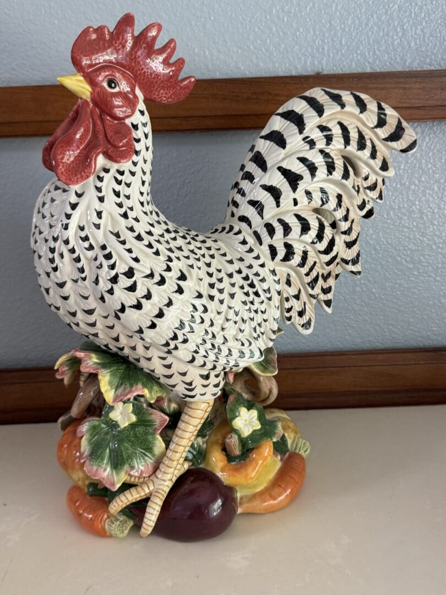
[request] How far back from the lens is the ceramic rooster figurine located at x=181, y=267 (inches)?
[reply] 30 inches
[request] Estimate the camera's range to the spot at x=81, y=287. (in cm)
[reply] 73 centimeters
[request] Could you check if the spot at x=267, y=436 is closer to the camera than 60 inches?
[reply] yes
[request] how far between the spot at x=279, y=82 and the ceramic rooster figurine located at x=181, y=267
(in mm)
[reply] 309 millimeters
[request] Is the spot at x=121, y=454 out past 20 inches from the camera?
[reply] yes
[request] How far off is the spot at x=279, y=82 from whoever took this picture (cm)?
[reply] 96 centimeters
